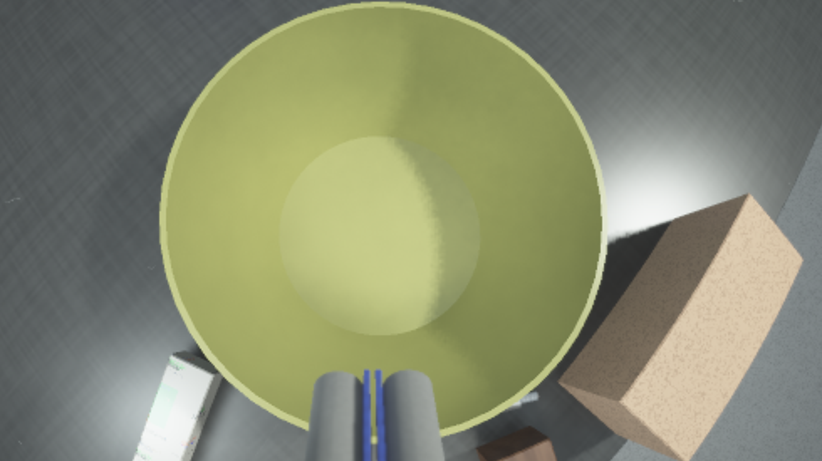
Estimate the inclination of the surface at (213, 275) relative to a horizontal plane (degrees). 66°.
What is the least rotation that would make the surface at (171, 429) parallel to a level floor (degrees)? 0°.
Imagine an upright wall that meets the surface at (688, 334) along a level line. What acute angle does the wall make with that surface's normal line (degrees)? 0°.
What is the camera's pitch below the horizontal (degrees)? 80°.
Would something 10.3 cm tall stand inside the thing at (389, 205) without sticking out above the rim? No.
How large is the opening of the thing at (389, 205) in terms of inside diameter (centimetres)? 17.3 cm.
